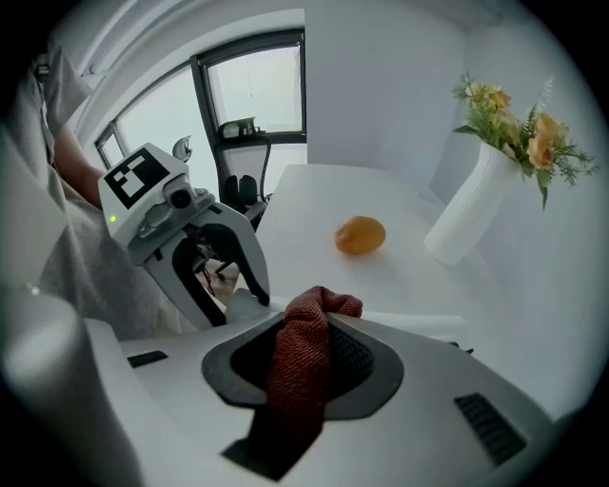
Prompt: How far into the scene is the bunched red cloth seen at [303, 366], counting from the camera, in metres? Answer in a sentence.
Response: The range from the camera to the bunched red cloth seen at [303, 366] is 0.070 metres.

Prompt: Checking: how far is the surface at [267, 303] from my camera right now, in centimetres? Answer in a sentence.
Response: From the lens, the surface at [267, 303] is about 13.0 centimetres away.

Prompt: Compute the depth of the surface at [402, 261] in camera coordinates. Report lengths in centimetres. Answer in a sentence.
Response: The surface at [402, 261] appears at a camera distance of 25.0 centimetres.

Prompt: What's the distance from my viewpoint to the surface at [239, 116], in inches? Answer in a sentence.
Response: The distance from the camera to the surface at [239, 116] is 40.0 inches.

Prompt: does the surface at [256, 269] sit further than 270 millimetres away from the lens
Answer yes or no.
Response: no

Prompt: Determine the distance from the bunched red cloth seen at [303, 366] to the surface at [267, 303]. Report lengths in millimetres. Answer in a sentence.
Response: The vector from the bunched red cloth seen at [303, 366] to the surface at [267, 303] has a length of 70 millimetres.

